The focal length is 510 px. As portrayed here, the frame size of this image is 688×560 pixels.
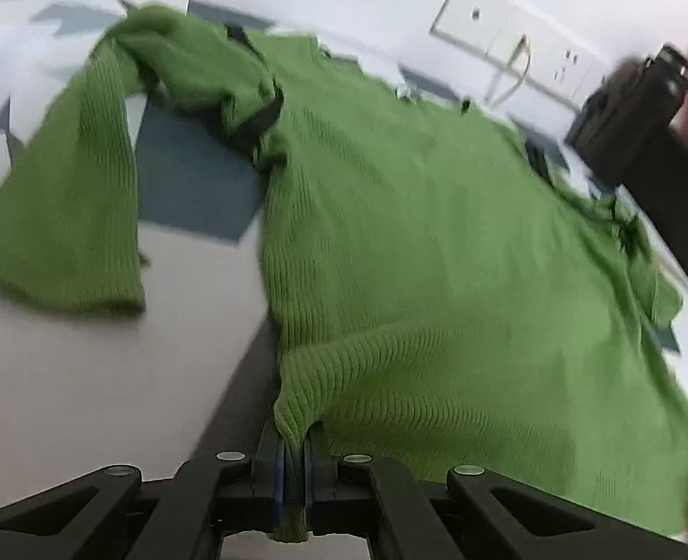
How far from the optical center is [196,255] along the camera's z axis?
0.232 meters

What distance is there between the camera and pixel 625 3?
0.567 m

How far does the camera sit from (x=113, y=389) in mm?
166

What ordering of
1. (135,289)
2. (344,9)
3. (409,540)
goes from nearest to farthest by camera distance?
(409,540), (135,289), (344,9)

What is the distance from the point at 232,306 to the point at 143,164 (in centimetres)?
10.6

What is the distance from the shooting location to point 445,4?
55.6 cm

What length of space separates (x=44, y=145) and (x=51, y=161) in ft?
0.034

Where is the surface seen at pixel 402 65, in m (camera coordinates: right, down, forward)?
(0.078, -0.271, 0.606)

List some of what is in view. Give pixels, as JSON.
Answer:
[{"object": "sweater", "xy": [430, 270]}]

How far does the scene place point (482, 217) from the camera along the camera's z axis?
0.366 metres

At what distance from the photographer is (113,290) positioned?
0.616 feet

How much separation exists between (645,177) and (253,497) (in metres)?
0.809

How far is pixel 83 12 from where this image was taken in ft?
1.239

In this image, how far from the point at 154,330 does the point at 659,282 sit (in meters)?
0.453

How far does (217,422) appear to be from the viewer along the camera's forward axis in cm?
17.8

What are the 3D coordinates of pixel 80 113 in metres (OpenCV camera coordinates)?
(-0.133, -0.088, 0.229)

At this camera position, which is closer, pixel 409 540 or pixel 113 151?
pixel 409 540

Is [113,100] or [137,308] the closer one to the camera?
[137,308]
